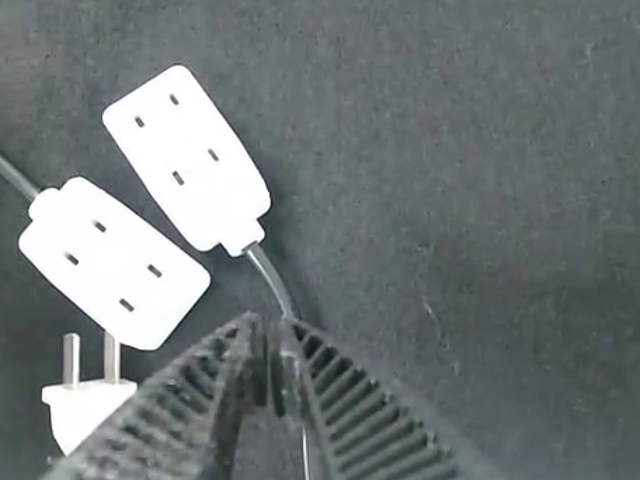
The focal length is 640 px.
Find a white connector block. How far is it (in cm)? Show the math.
Pixel: (167, 127)
Edge pixels: (141, 87), (248, 245)
Span in pixels = √((248 - 141)² + (245 - 87)²) = 191 px
True span ≈ 5.5 cm
Distance from the camera = focal length × true span / span in pixels = 640 × 5.5 / 191 = 18.4 cm
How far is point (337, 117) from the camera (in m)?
0.198
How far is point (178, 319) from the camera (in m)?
0.183
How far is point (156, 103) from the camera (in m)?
0.183
